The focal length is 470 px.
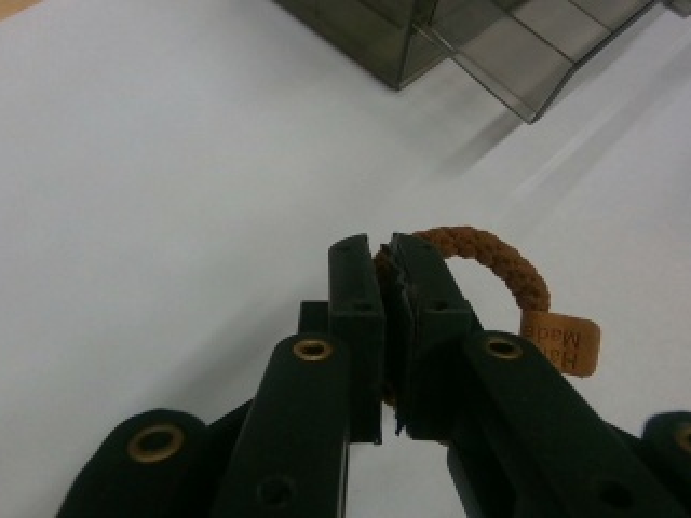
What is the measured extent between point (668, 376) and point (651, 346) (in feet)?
0.041

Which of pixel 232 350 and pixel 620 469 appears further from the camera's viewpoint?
pixel 232 350

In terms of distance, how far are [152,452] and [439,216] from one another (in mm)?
171

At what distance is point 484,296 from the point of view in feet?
0.633

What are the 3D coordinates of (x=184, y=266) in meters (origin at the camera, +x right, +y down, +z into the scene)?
(-0.066, 0.003, 0.190)

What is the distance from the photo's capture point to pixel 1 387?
16.4 cm

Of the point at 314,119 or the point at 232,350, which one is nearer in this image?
the point at 232,350

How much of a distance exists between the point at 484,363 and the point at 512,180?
171 millimetres

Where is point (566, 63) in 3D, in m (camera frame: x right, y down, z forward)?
(0.080, -0.071, 0.171)

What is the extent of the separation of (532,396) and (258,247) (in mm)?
150

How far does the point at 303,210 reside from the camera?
0.675 ft

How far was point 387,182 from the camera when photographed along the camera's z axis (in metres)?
0.215

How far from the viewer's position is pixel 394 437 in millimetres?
165

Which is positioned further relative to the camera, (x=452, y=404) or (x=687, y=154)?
(x=687, y=154)

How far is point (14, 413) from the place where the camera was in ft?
0.526

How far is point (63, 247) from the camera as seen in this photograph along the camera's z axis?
0.622 feet

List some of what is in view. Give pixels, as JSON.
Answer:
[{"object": "little brown braided ring", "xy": [482, 251]}]

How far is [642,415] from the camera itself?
17.7cm
